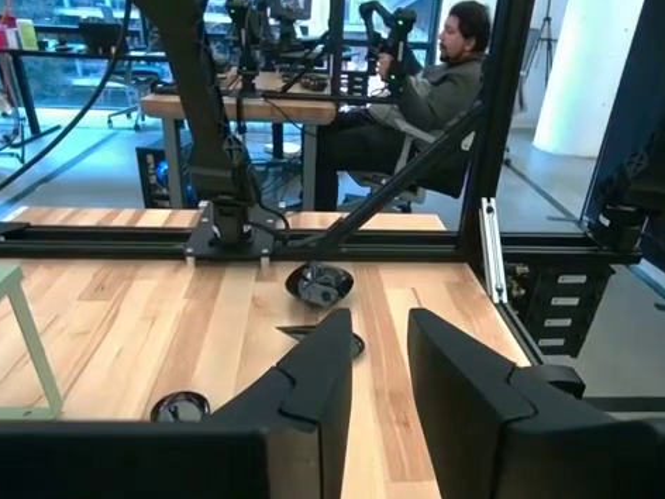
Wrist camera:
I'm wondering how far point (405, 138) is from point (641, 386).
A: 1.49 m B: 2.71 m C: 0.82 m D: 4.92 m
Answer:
A
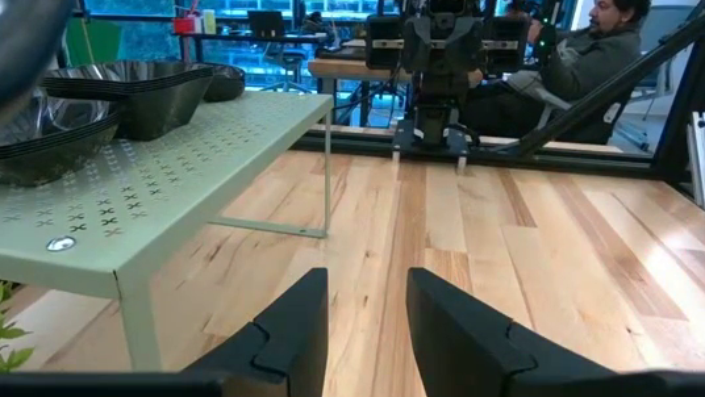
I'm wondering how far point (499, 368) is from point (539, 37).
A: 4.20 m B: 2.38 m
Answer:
B
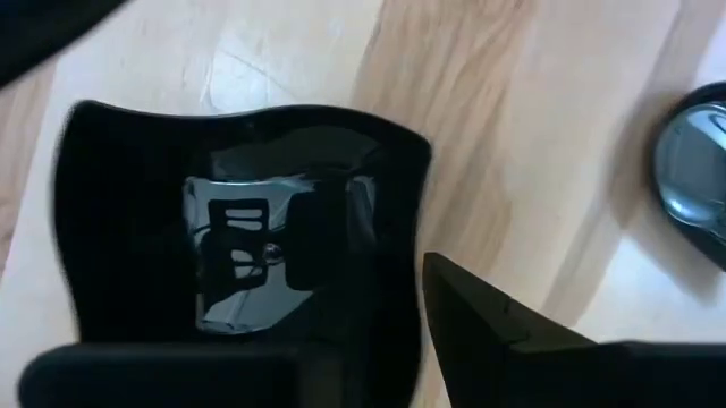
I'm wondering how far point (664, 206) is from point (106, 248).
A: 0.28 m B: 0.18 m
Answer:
B
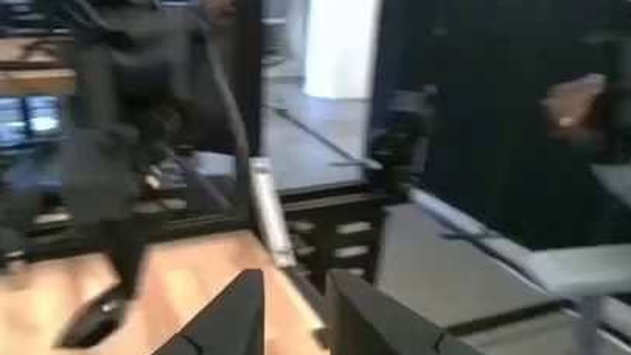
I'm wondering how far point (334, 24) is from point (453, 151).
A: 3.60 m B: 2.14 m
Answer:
B
